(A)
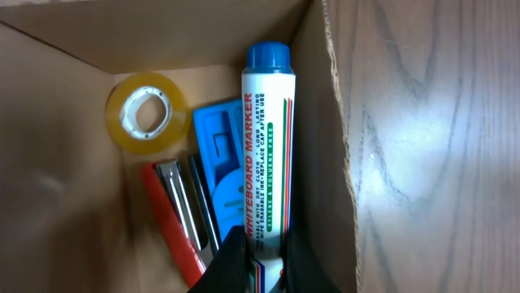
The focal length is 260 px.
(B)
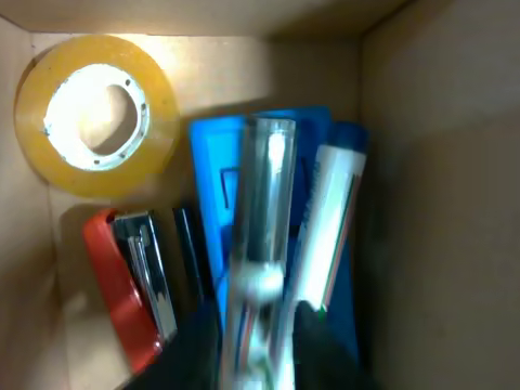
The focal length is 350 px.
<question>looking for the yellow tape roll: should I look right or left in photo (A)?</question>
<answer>Left.</answer>
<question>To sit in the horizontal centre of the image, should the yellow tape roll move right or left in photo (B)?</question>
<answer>Right.</answer>
